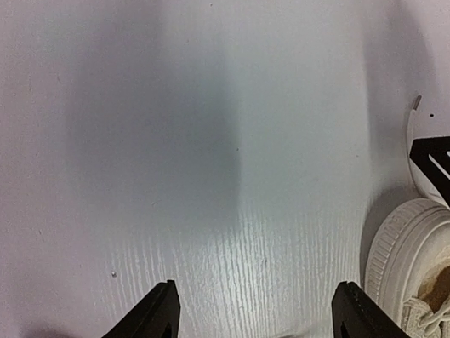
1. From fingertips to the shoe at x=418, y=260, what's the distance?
Approx. 140 mm
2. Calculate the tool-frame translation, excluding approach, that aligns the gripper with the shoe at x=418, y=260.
Right 112 mm; down 59 mm
